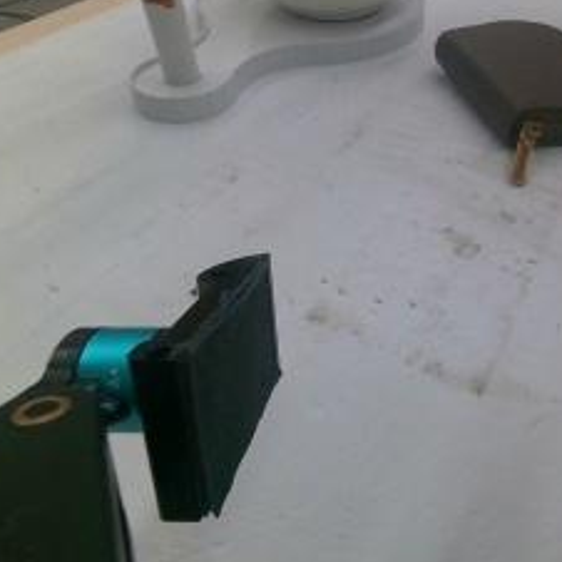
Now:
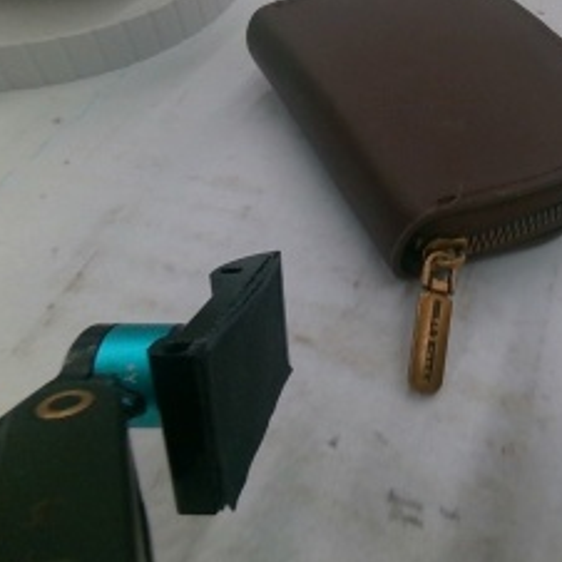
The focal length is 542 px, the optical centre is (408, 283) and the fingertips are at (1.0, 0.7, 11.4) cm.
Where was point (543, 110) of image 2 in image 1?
out of view
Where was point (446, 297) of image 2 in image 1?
[529, 150]
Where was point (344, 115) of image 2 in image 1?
[486, 73]
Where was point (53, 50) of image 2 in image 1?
[336, 47]
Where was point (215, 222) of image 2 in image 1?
[417, 121]
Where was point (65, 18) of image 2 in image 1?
[341, 34]
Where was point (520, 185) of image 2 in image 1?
out of view
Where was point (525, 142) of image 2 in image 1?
out of view
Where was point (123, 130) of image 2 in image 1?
[368, 84]
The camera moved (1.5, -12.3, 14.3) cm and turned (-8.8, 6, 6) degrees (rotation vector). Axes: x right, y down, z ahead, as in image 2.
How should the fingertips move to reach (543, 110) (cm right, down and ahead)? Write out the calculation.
Match in image 1: out of view, so can't triangulate
Estimated depth ≈ 14.9 cm
Right of the camera = (x − centre x) × depth ÷ focal length = (543 − 408) × 14.9 ÷ 542 = 3.7 cm
Down from the camera = (y − centre y) × depth ÷ focal length = (110 − 283) × 14.9 ÷ 542 = -4.8 cm
From the fingertips = (right, down, depth) − fingertips = (3.7, -4.8, 14.9) − (1.0, 0.7, 11.4) = (2.7, -5.5, 3.5) cm
Between the fingers? no
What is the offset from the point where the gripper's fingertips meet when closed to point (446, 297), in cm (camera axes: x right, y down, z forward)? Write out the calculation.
Match in image 1: (529, 150)
Lens distortion: small
With the camera's turn undone = (529, 150) rotated by (8.8, -6, -6) degrees = (456, 51)
Shift in y = 51 − 297 = -246 px
Pixels from centre = 51 − 283 = -232 px
Depth = (focal length × move down − pixels from centre × move ahead) ÷ shift = (542 × (-12.3) − (-232) × 14.3) ÷ (-246) = (-6666.6 − (-3317.6)) ÷ (-246) = -3349 ÷ (-246) = 13.6 cm
Right of the camera = (x − centre x) × depth ÷ focal length = (446 − 408) × 13.6 ÷ 542 = 1.0 cm
Down from the camera = (y − centre y) × depth ÷ focal length = (297 − 283) × 13.6 ÷ 542 = 0.4 cm
From the fingertips = (right, down, depth) − fingertips = (1.0, 0.4, 13.6) − (1.0, 0.7, 11.4) = (0.0, -0.3, 2.2) cm
Between the fingers? no
